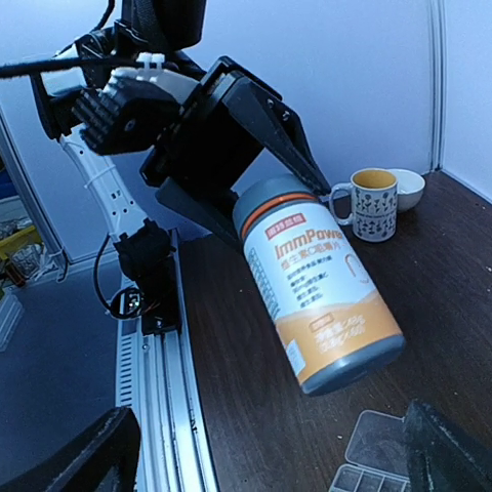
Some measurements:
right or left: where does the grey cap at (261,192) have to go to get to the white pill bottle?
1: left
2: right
2
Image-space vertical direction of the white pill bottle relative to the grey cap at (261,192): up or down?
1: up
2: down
2
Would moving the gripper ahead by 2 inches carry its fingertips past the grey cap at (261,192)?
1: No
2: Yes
1
